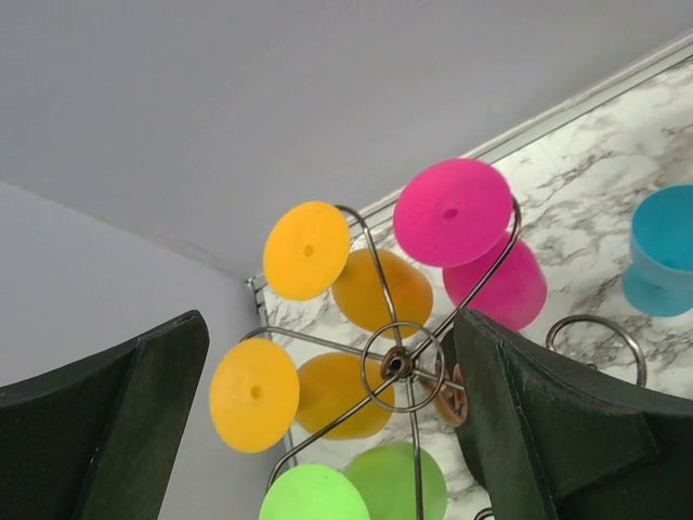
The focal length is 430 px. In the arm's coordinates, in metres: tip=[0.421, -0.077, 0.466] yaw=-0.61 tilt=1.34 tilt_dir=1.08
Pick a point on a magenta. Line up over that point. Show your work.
Magenta: pixel (453, 211)
Spot straight below the gripper: (439, 379)
Offset right in the picture ~ 0.026 m
Offset up in the picture ~ 0.097 m
Picture right, in the arm's axes = (cos(yaw), sin(yaw)) = (cos(-0.61), sin(-0.61)) = (0.820, -0.573)
Picture up, in the arm's axes = (-sin(yaw), cos(yaw)) = (0.573, 0.820)
Move = offset right * picture right + offset up * picture up = 0.026 * (0.820, -0.573) + 0.097 * (0.573, 0.820) = (0.077, 0.065) m
Target = tip + move = (0.421, -0.077) + (0.077, 0.065) = (0.498, -0.012) m
Distance to move = sqrt(0.077**2 + 0.065**2) = 0.101 m
Already lined up (within 0.02 m)? 0.101 >= 0.02, so no
